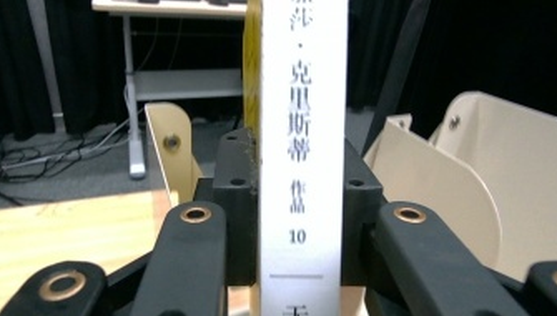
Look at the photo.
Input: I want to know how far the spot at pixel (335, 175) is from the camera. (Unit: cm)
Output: It's roughly 7.6 centimetres from the lens.
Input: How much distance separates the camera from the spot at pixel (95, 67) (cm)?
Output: 182.7 centimetres or so.
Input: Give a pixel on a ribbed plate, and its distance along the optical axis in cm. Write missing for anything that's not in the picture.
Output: missing
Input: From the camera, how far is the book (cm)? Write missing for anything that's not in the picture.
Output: Close to 7.5 centimetres.
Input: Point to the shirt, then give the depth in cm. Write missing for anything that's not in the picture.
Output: missing
